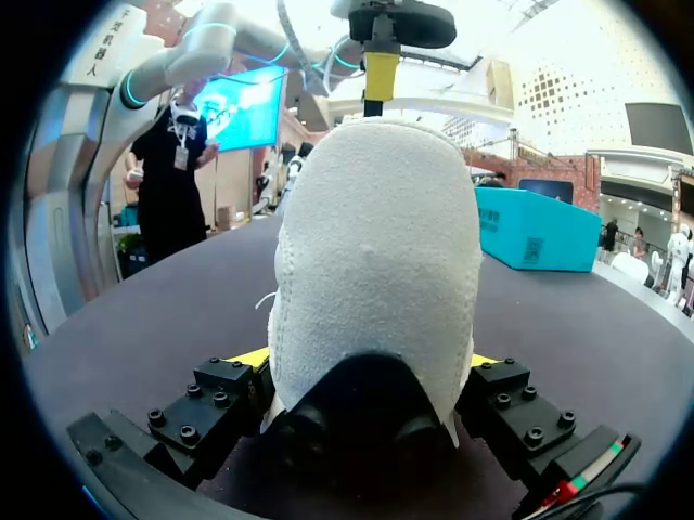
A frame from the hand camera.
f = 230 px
How far away does the spot at pixel x=538, y=150 sit from the point where this was shot?
13.4 feet.
Depth estimate for the spot at pixel x=231, y=106, please.
3.7 feet.
How much more distant from the viewpoint is the spot at pixel x=464, y=120 than the spot at pixel x=420, y=131?
16.9 feet.
Quick check: how far is the spot at pixel x=239, y=261 from the spot at pixel x=231, y=106?
5.2 feet.
Range to the spot at pixel x=253, y=172?
12.5 feet.
How long would a straight line from the spot at pixel x=227, y=186 to the spot at pixel x=464, y=120 be?
20.8 feet.
what depth is the spot at pixel x=239, y=261 at
1.1 feet.
What distance separates the spot at pixel x=227, y=186 from the camera?
10.5 feet.
